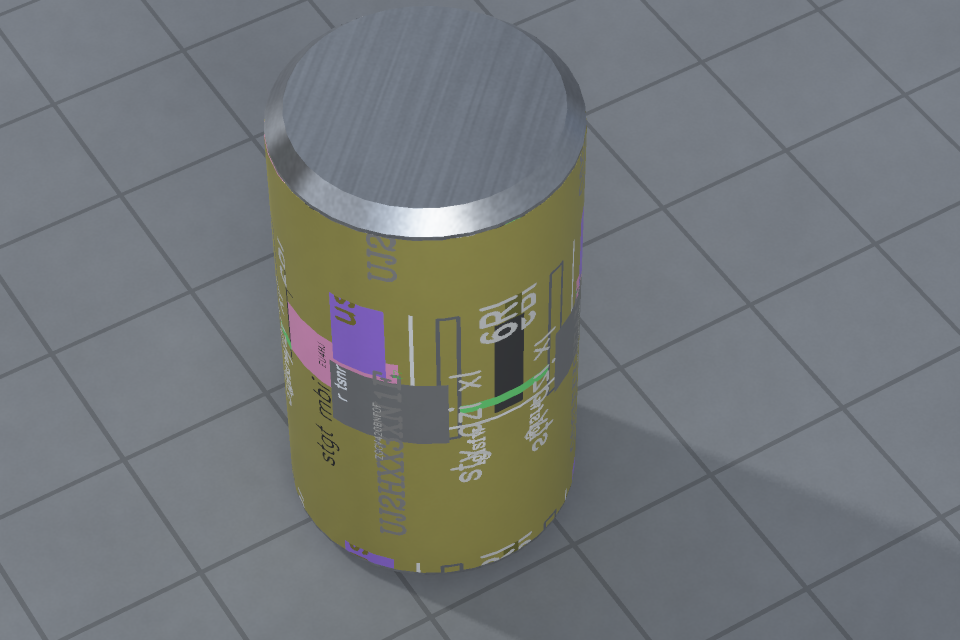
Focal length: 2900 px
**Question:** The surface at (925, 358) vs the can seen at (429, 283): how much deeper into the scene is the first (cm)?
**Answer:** About 12.3 cm

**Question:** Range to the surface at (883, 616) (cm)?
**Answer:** About 65.4 cm

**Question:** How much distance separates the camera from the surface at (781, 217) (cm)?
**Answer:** About 73.4 cm

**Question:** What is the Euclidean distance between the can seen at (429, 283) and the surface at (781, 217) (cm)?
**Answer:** About 17.7 cm

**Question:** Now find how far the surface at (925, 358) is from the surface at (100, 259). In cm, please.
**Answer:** About 20.6 cm

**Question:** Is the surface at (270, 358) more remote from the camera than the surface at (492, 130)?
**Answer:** Yes

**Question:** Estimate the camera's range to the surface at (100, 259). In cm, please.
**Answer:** About 72.5 cm

